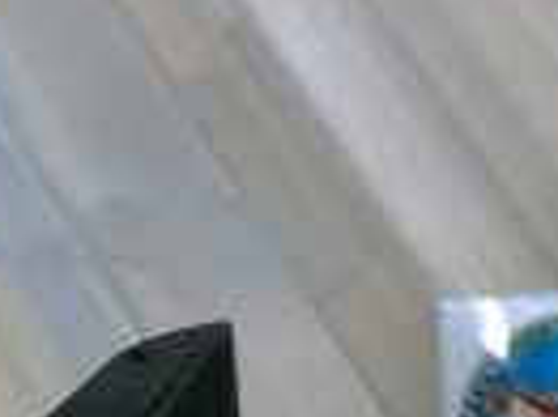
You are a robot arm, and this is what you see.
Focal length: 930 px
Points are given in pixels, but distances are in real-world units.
the spot at pixel 236,82 / the spot at pixel 555,53 distance ... 7.5 centimetres
direct distance the spot at pixel 27,244–the spot at pixel 428,240 ... 9.6 centimetres
the spot at pixel 27,244 distance from lens ... 24.0 centimetres
